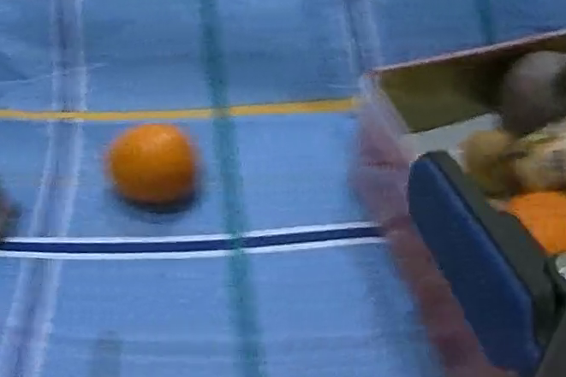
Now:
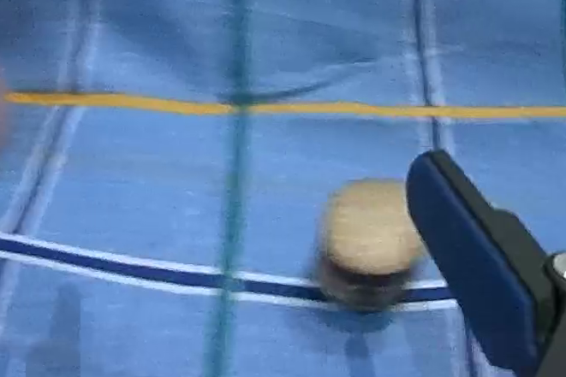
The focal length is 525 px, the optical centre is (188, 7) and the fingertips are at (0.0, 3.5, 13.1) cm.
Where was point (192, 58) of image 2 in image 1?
out of view
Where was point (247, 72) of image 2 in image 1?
out of view
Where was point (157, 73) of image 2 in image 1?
out of view
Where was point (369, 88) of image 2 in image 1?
[23, 99]
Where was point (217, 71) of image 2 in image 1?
out of view
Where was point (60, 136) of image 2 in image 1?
out of view
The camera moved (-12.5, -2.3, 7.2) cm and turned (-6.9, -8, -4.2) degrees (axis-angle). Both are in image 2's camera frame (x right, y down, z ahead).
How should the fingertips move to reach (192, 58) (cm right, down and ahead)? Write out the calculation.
Match in image 1: out of view, so can't triangulate
Depth by eye ≈ 22.6 cm
Right of the camera = (x - centre x) × depth / focal length = (192 - 188) × 22.6 / 525 = 0.2 cm
Down from the camera = (y - centre y) × depth / focal length = (58 - 7) × 22.6 / 525 = 2.2 cm
From the fingertips = (right, down, depth) - fingertips = (0.2, 2.2, 22.6) - (0.0, 3.5, 13.1) = (0.2, -1.3, 9.5) cm
Between the fingers? no
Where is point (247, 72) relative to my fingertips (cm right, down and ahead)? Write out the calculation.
Match in image 1: out of view, so can't triangulate
Depth by eye ≈ 21.8 cm
Right of the camera = (x - centre x) × depth / focal length = (247 - 188) × 21.8 / 525 = 2.4 cm
Down from the camera = (y - centre y) × depth / focal length = (72 - 7) × 21.8 / 525 = 2.7 cm
From the fingertips = (right, down, depth) - fingertips = (2.4, 2.7, 21.8) - (0.0, 3.5, 13.1) = (2.4, -0.8, 8.7) cm
Between the fingers? no
